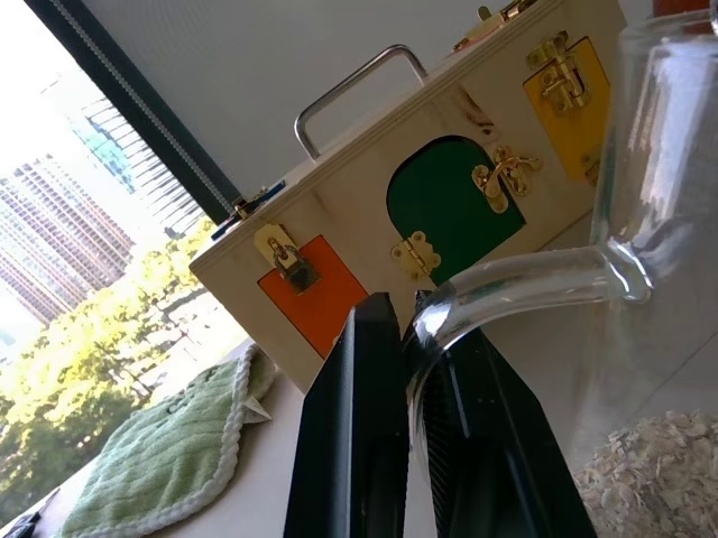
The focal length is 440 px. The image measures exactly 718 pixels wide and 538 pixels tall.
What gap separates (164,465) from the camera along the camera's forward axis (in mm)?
303

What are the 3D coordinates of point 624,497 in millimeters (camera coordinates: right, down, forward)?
(76, 64, 125)

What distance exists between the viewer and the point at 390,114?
0.239 m

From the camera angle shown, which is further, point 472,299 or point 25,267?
point 25,267

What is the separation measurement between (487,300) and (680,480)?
97 millimetres

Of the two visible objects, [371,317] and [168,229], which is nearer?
[371,317]

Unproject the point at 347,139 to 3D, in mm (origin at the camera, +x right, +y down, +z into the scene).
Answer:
(-7, -75, 247)

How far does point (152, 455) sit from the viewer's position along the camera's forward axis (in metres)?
0.320

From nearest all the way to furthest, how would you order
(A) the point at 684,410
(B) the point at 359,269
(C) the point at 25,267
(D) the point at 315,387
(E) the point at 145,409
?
(D) the point at 315,387
(A) the point at 684,410
(B) the point at 359,269
(E) the point at 145,409
(C) the point at 25,267

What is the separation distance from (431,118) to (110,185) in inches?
37.54

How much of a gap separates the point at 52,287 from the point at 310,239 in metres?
0.962

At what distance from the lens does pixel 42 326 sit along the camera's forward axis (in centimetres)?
95.5

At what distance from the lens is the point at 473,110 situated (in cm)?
24.5

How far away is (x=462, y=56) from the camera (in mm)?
244

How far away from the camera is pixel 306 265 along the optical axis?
24.4 cm

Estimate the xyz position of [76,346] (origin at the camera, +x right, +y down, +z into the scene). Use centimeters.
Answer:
(-63.3, 16.4, 97.6)

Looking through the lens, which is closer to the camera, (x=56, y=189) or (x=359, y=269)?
(x=359, y=269)

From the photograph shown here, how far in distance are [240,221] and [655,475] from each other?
0.212m

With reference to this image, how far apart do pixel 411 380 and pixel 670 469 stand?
102 millimetres

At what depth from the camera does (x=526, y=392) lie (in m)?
0.068

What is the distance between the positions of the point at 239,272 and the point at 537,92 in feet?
0.644

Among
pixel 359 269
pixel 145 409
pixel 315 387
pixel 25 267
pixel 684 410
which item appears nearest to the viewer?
pixel 315 387

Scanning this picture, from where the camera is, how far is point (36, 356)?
0.956 metres
